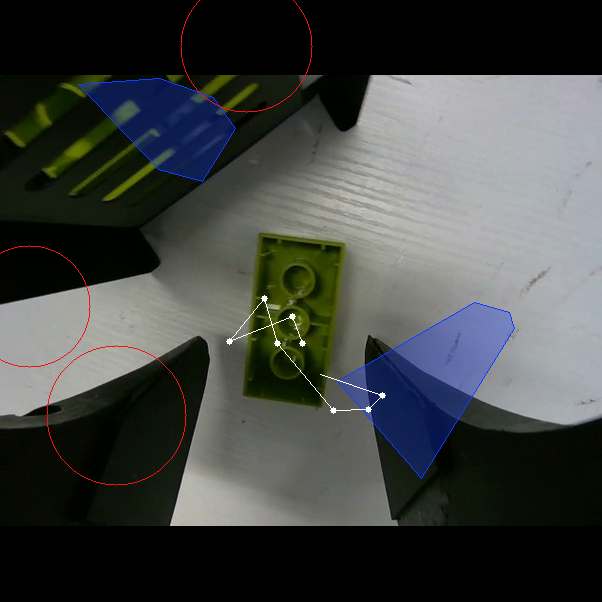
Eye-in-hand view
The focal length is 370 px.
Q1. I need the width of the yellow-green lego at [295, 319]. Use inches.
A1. 1.3

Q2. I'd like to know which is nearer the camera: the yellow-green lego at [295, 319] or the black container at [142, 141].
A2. black container

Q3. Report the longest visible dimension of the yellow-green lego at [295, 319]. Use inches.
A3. 2.7

